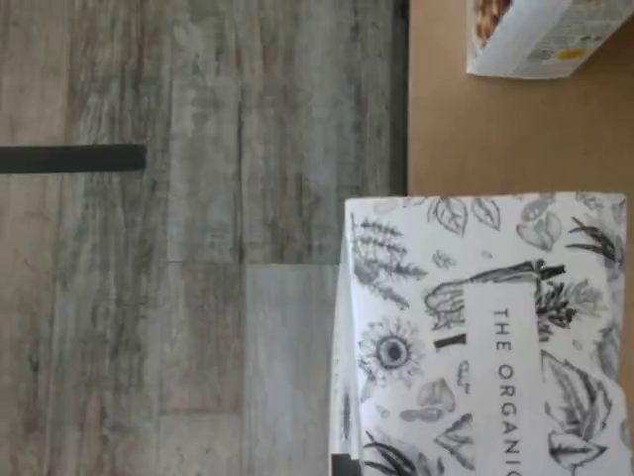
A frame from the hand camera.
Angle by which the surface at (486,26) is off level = 89°
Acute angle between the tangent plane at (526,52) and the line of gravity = 1°
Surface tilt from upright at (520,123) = 90°
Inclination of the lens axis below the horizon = 81°
